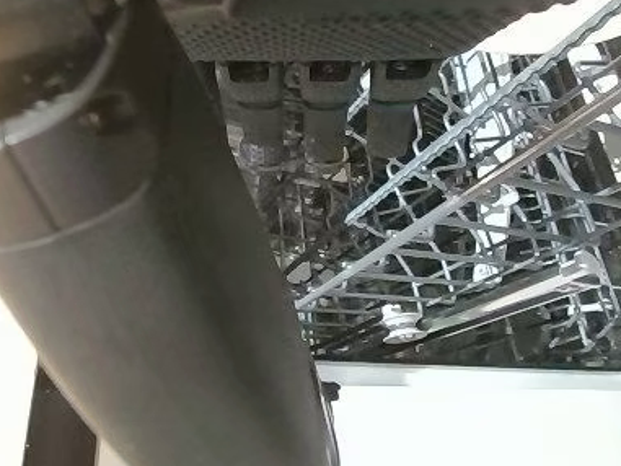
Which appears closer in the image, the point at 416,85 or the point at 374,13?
the point at 374,13

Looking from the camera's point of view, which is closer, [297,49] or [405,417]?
[297,49]

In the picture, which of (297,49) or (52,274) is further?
(297,49)

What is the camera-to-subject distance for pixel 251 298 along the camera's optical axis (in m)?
0.07

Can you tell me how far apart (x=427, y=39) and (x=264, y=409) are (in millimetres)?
61

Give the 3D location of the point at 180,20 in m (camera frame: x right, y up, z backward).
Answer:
(-0.018, 0.029, -0.068)

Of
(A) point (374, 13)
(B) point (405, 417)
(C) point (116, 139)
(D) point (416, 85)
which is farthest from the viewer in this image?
(B) point (405, 417)

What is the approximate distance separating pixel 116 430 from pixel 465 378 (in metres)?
0.31

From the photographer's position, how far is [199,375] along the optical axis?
0.203 ft

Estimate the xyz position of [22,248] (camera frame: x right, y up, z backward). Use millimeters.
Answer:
(-31, -2, -51)

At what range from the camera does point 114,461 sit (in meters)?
0.21

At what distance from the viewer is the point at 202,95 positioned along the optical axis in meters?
0.06

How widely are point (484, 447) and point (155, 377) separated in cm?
31.0

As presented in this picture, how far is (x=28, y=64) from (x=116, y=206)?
0.053 ft

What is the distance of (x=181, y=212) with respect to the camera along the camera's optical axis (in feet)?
0.18

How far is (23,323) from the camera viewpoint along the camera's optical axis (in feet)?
0.19

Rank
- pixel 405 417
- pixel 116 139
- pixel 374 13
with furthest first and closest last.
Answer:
pixel 405 417, pixel 374 13, pixel 116 139

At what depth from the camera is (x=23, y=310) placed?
2.24 inches

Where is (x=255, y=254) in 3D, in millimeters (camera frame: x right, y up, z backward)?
(-8, -3, -67)

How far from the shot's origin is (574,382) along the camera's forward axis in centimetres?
40.6

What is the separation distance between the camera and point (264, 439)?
73mm

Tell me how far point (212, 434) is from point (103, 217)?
0.04 m

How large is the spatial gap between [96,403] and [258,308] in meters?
0.03
